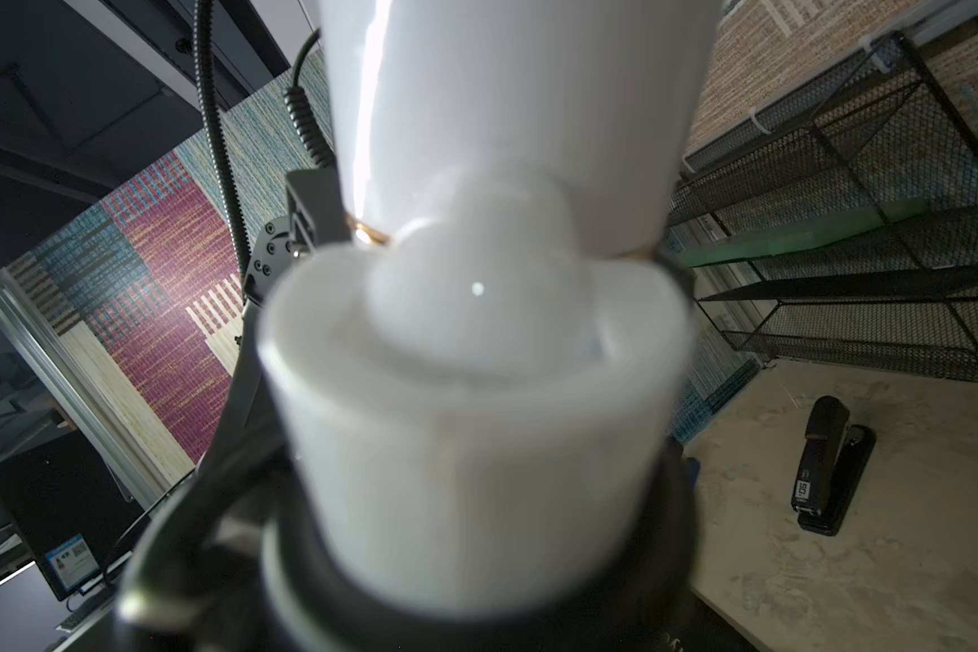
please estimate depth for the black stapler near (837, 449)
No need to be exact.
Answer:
I'd estimate 18 in.
